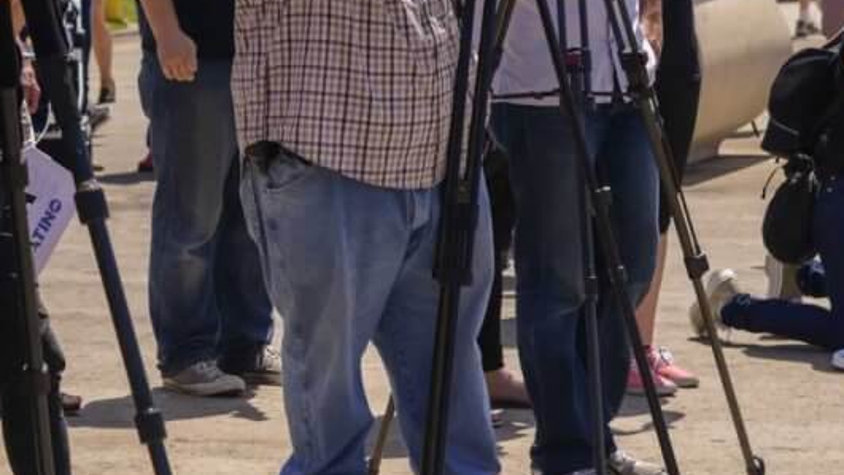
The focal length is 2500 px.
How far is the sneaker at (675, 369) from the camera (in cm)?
755.5
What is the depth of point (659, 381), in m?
7.488
